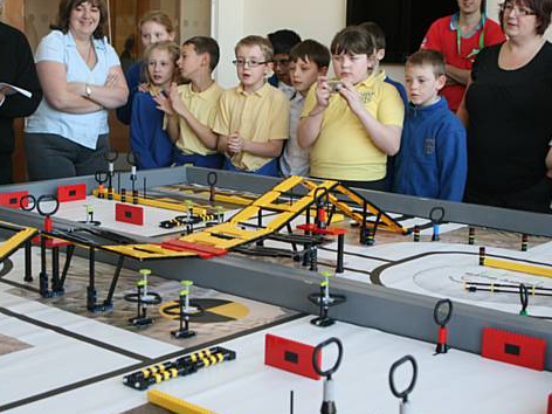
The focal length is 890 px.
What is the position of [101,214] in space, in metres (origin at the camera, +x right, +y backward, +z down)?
(-0.68, -3.45, 0.03)

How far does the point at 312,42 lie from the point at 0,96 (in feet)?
6.03

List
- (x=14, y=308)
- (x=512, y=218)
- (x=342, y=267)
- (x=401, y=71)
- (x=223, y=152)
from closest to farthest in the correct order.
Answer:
(x=14, y=308) < (x=342, y=267) < (x=512, y=218) < (x=223, y=152) < (x=401, y=71)

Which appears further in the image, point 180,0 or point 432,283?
point 180,0

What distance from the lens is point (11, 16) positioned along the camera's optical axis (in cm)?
652

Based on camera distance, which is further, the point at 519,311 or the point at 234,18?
the point at 234,18

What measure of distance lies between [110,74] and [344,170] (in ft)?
4.58

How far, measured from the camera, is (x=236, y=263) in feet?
8.00

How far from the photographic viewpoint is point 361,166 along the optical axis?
13.6ft

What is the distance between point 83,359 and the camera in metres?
1.89

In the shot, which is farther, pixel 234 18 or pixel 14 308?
pixel 234 18

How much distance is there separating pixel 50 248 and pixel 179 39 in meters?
5.26

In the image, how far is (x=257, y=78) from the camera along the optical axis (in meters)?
4.74

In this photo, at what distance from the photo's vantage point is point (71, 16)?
4.47m

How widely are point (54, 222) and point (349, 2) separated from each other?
4.83 meters

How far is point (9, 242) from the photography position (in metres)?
2.06

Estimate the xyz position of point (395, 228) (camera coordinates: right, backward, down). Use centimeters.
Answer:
(43, -323, 8)

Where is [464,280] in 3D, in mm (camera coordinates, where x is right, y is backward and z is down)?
(556, -2627, 215)

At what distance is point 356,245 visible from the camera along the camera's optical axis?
10.0ft

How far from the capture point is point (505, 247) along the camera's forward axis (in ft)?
10.1

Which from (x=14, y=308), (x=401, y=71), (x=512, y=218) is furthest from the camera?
(x=401, y=71)

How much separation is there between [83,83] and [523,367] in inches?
124

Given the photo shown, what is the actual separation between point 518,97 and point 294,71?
4.12ft
